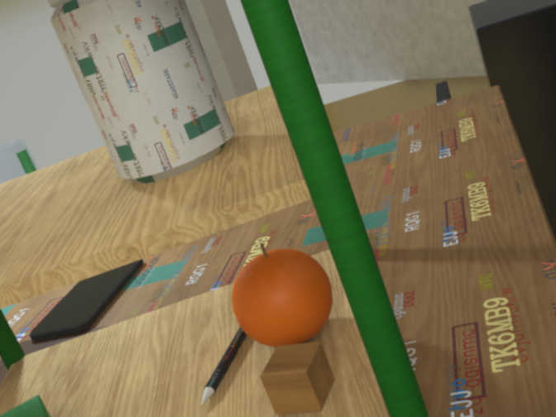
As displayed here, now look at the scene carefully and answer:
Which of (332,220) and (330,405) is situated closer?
(332,220)

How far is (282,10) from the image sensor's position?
306mm

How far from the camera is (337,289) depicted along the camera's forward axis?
57.3cm

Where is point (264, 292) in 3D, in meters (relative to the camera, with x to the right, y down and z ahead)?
(-0.009, 0.055, 0.485)

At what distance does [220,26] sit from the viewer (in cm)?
285.3

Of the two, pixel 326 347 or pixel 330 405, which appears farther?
pixel 326 347

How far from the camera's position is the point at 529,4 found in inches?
65.43

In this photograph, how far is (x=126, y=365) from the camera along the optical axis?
579 millimetres

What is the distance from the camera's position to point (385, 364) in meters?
0.36

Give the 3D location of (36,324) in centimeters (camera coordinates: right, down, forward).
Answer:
(-24.7, 11.9, 75.9)

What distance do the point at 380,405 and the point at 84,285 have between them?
45.4 cm

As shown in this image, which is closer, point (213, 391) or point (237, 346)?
point (213, 391)

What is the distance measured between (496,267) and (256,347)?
0.18 metres

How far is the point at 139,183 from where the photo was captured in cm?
44.1

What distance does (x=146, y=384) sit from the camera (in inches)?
21.23

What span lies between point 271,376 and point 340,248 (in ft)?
0.42

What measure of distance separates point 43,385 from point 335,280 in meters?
0.25
